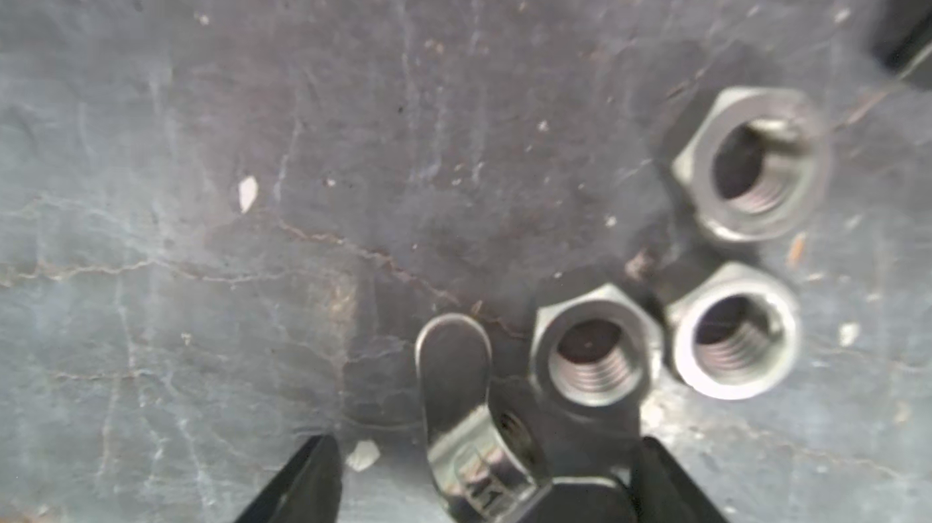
Input: The shiny silver wing nut at (480, 467) is how far from the camera, in cm? Just the number.
Output: 8.6
Input: Which way, and how far, should the hand shift sideways to be centered on the shiny silver wing nut at (480, 467), in cm? Just the number. Use signs: + is right.
Output: 0.1
